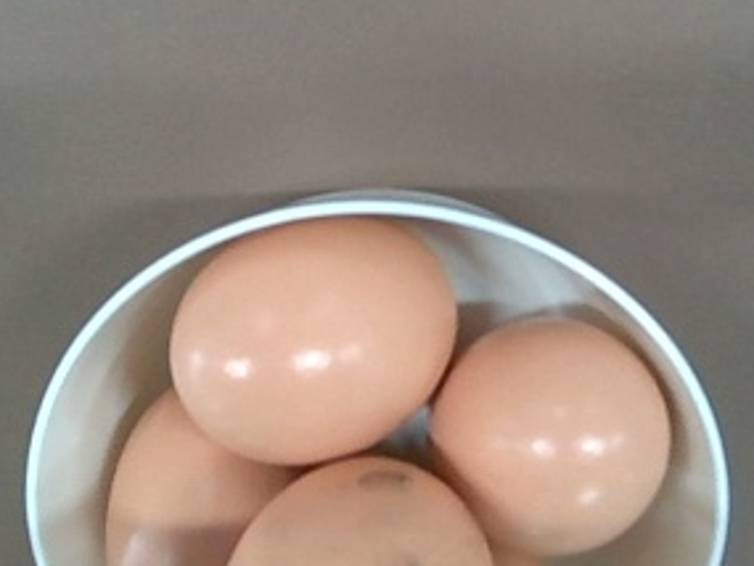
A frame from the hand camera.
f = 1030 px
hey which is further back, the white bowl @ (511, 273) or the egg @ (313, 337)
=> The white bowl lies farther out.
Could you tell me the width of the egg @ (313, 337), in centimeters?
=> Approximately 4.7 cm.
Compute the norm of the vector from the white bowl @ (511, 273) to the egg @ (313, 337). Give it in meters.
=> About 0.044 m.
